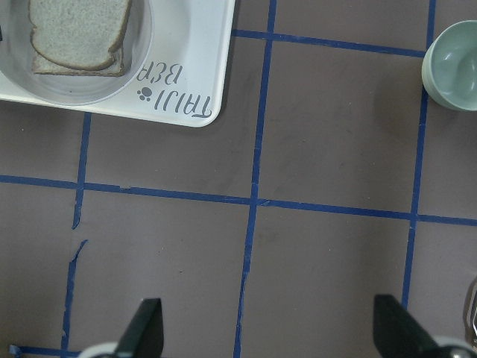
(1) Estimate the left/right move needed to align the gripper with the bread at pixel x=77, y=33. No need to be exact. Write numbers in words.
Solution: Left by twenty-one centimetres.
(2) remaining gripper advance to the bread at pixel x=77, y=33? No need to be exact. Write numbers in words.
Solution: Twenty-eight centimetres.
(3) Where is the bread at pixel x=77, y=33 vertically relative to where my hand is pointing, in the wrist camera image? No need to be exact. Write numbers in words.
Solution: Up by twenty centimetres.
